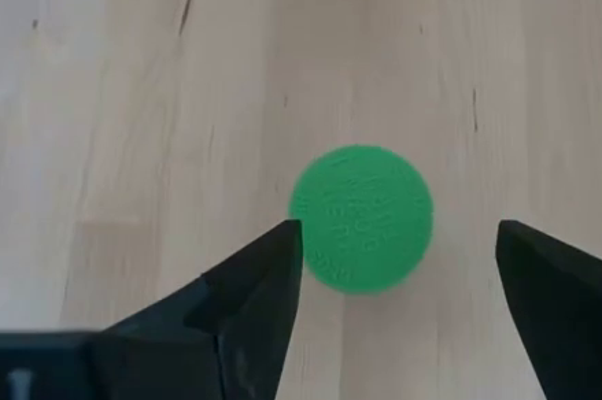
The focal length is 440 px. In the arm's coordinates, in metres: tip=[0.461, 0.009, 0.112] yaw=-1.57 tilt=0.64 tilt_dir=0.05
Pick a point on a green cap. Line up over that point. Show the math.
Green cap: pixel (362, 218)
Spot straight below the gripper: (396, 251)
Gap right in the picture ≈ -0.010 m
Gap up in the picture ≈ 0.010 m
Picture right, in the arm's axes = (cos(yaw), sin(yaw)) = (cos(-1.57), sin(-1.57)) = (0.001, -1.000)
Picture up, in the arm's axes = (-sin(yaw), cos(yaw)) = (1.000, 0.001)
Move = gap right × picture right + gap up × picture up = -0.010 × (0.001, -1.000) + 0.010 × (1.000, 0.001) = (0.010, 0.010) m
Goal = tip + move = (0.461, 0.009) + (0.010, 0.010) = (0.471, 0.019) m
Distance to move = √(0.010² + 0.010²) = 0.014 m
Lined up already (within 0.02 m)? 0.014 < 0.02, so yes
